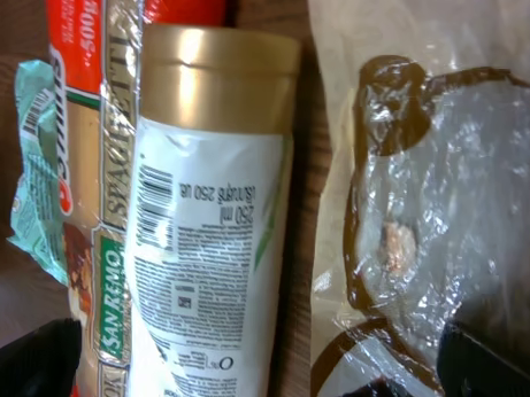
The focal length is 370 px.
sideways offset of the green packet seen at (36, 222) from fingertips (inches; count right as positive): -5
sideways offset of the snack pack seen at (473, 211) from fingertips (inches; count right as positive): 2
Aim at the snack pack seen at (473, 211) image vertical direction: up
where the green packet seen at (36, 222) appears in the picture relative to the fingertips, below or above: above
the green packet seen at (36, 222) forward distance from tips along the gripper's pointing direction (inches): 5
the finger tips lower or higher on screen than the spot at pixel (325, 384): higher
